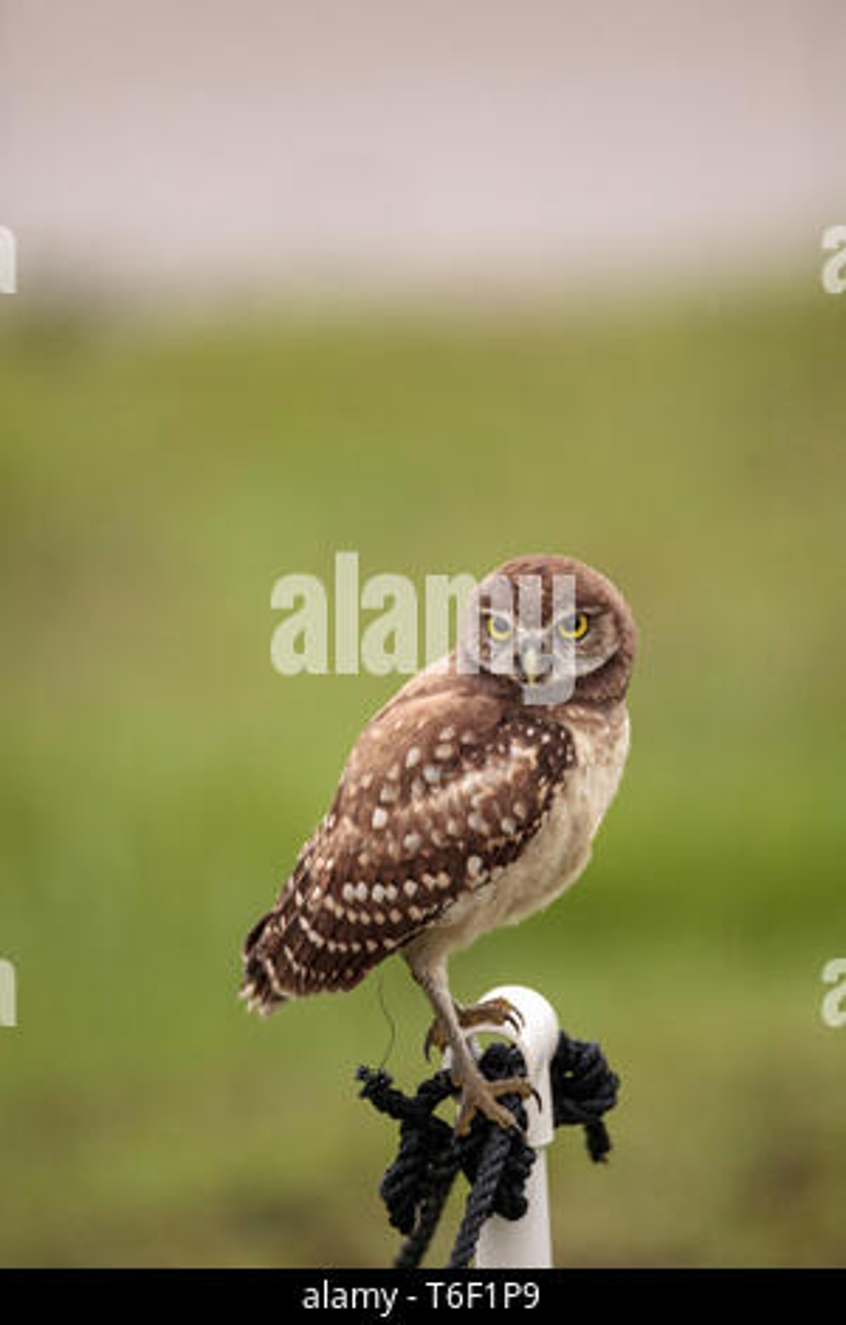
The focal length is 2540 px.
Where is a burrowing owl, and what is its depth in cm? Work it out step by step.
Location: (463, 804)
Opposite edges: (272, 1007), (604, 579)
Apparent span = √((604 - 272)² + (1007 - 579)²) = 542 px
Real span ≈ 21.5 cm
Depth = focal length · real span / apparent span = 2540 · 21.5 / 542 = 100.8 cm
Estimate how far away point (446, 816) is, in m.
0.997
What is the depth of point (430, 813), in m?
0.997
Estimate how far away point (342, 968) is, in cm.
101.6
